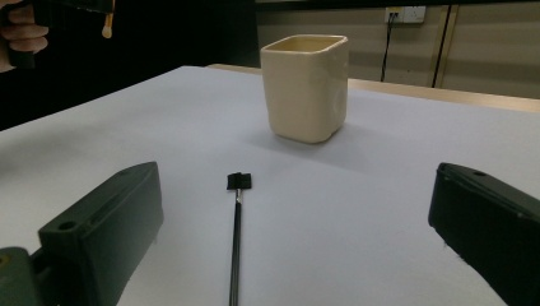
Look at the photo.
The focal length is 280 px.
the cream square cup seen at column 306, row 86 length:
5.4in
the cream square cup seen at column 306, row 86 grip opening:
3.8in
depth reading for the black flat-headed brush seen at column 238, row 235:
9.0in
